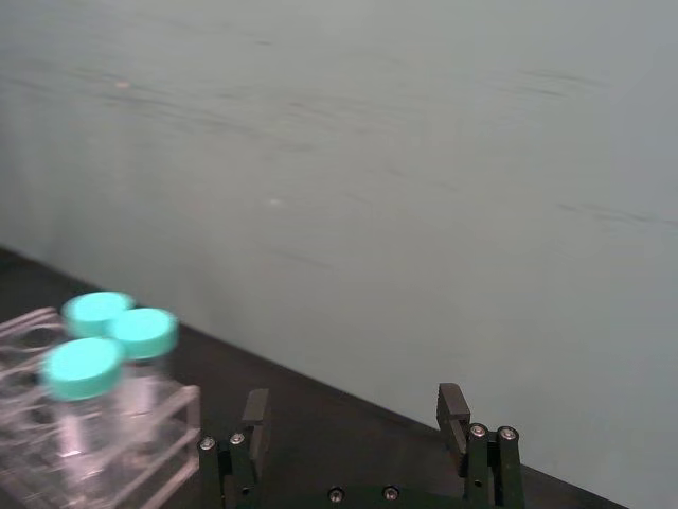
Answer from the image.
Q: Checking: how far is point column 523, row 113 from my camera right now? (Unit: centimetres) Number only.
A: 46.7
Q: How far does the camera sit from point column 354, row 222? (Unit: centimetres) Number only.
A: 59.6
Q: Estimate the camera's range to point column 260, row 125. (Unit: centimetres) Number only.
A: 59.1
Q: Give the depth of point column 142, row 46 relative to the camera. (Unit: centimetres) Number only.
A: 61.0
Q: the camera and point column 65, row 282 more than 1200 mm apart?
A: no
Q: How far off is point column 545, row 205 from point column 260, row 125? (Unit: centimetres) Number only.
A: 39.0
